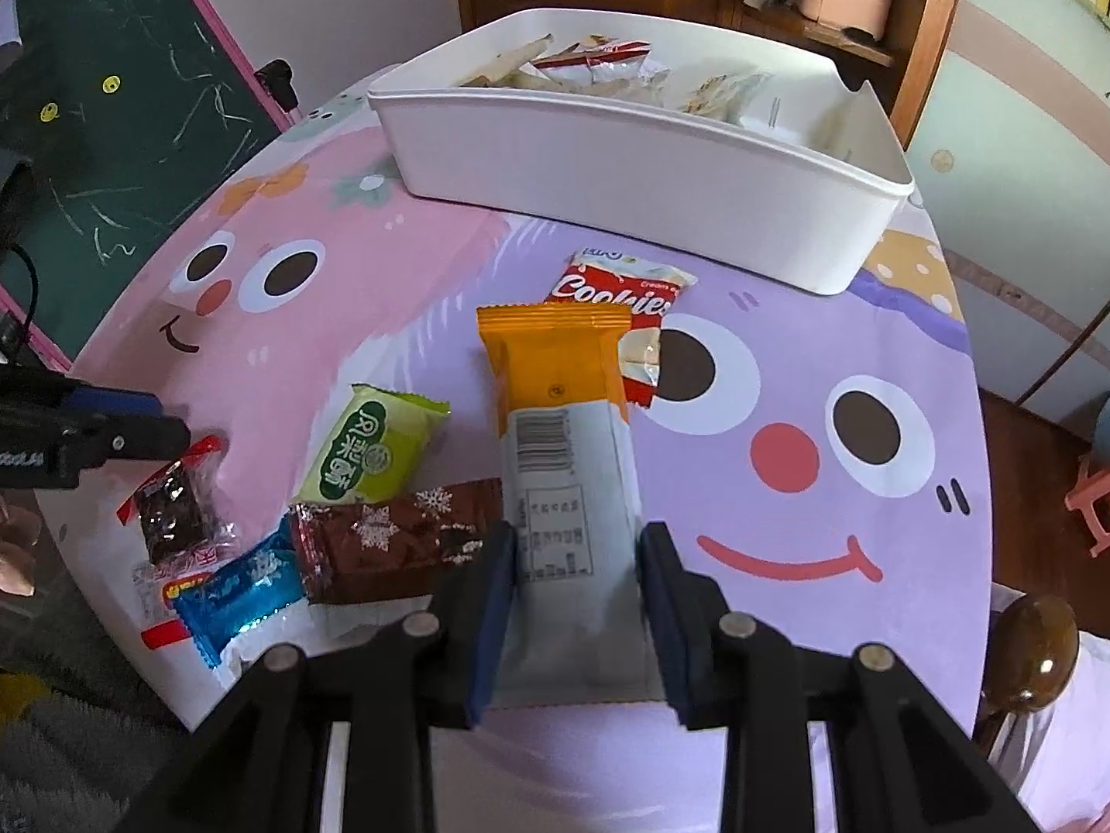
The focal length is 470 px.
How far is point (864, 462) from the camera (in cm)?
18.7
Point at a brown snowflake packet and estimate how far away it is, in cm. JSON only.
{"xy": [383, 551], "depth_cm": 14.7}
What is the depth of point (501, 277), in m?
0.246
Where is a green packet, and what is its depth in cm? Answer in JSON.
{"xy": [370, 453], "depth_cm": 17.4}
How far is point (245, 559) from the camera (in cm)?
14.7
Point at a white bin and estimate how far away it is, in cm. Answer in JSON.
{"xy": [800, 215], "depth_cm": 19.7}
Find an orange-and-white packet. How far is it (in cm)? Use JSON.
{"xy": [576, 642], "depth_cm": 10.2}
